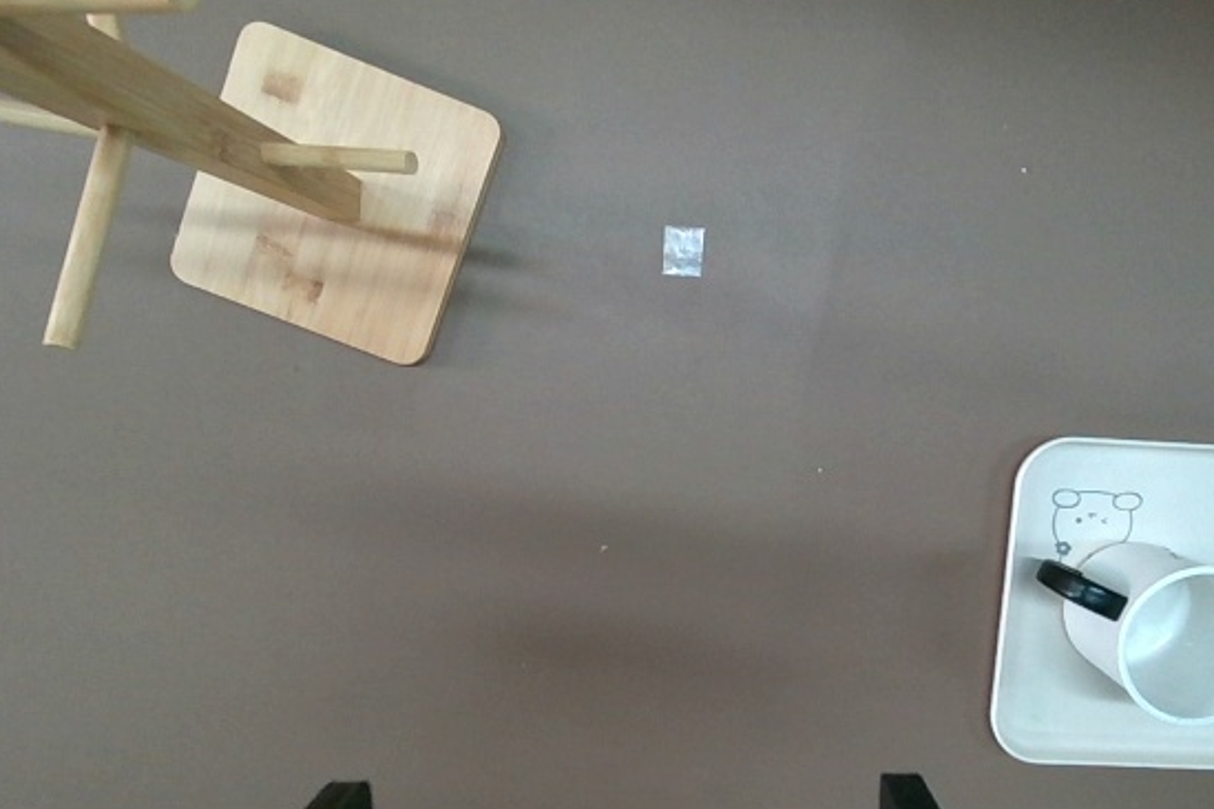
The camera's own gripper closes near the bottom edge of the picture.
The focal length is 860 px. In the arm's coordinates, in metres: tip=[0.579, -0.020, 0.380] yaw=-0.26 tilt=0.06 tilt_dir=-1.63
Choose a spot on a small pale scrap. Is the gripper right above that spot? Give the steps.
Small pale scrap: pixel (682, 242)
Spot straight below the gripper: (662, 481)
Error right in the picture ≈ 0.015 m
Error up in the picture ≈ 0.148 m
Picture right, in the arm's axes = (cos(yaw), sin(yaw)) = (cos(-0.26), sin(-0.26)) = (0.966, -0.257)
Picture up, in the arm's axes = (-sin(yaw), cos(yaw)) = (0.257, 0.966)
Move = error right × picture right + error up × picture up = 0.015 × (0.966, -0.257) + 0.148 × (0.257, 0.966) = (0.053, 0.139) m
Goal = tip + move = (0.579, -0.020) + (0.053, 0.139) = (0.632, 0.119) m
Distance to move = √(0.053² + 0.139²) = 0.149 m
Lined up (within 0.02 m)? 0.149 ≥ 0.02, so no
